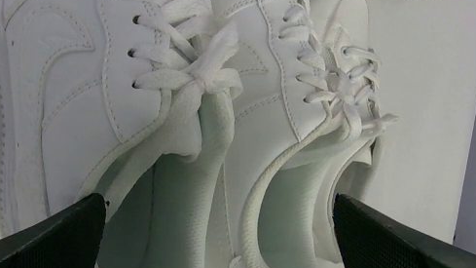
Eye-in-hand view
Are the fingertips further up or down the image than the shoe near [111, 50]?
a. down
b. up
a

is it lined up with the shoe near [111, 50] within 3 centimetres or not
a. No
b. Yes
a

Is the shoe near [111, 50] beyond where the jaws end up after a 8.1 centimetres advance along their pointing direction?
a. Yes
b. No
b

